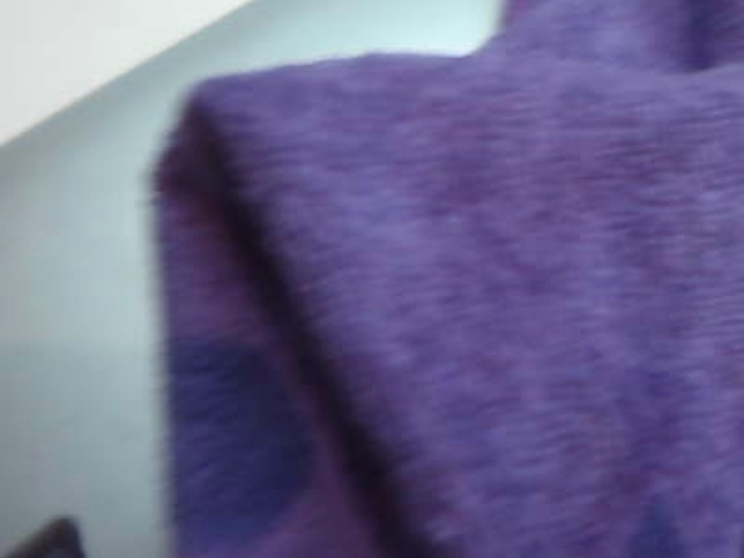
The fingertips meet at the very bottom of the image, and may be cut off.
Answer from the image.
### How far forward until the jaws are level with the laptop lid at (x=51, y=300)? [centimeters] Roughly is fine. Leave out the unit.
6

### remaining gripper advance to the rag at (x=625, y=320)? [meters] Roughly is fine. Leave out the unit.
0.04

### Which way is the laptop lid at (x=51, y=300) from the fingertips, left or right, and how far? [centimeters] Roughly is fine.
left 7

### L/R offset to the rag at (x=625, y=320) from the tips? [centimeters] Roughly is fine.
right 3

